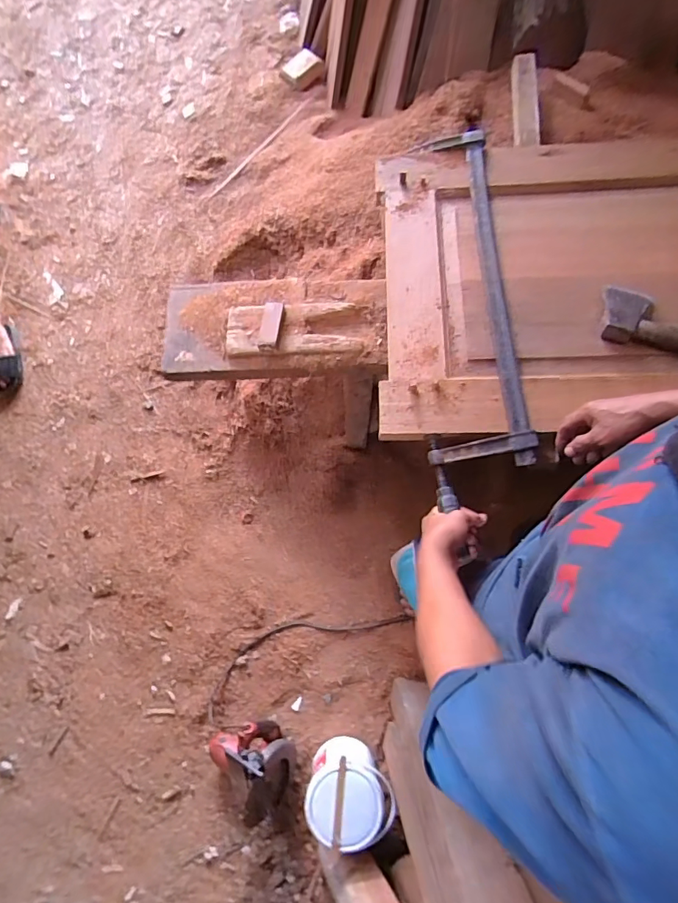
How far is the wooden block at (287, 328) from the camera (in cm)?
92.0
